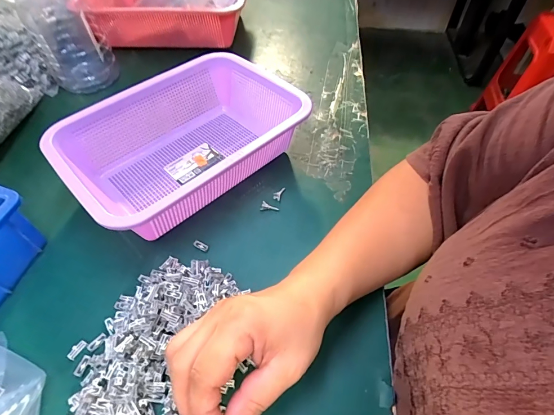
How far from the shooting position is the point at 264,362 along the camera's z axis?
0.699ft

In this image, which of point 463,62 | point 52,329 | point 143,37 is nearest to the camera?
point 52,329

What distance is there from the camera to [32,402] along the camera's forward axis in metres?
0.26

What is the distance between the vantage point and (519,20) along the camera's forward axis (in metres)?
1.87

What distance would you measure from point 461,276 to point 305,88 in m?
0.41

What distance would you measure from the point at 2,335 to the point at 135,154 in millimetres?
239

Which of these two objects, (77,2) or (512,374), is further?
(77,2)

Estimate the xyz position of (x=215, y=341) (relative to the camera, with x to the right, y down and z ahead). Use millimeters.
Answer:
(-36, 80, 199)

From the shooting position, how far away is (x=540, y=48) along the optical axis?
4.306ft

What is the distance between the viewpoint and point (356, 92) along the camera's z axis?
53.0cm

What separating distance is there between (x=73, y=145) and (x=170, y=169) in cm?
11.0

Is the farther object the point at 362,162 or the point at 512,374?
the point at 362,162

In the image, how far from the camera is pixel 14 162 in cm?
44.2

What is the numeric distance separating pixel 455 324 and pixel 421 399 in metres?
0.05

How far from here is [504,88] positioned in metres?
1.66

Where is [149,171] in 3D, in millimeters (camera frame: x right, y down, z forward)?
(-166, -47, 435)

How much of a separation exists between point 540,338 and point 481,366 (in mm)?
32

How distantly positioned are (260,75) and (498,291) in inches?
13.85

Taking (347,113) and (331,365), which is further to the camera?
(347,113)

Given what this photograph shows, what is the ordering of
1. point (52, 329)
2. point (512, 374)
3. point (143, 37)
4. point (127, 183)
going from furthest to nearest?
point (143, 37) > point (127, 183) > point (52, 329) > point (512, 374)

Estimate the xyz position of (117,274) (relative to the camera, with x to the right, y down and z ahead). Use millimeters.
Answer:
(-161, 68, 338)

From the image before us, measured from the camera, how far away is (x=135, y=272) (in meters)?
0.34

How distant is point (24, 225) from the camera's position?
1.087 feet
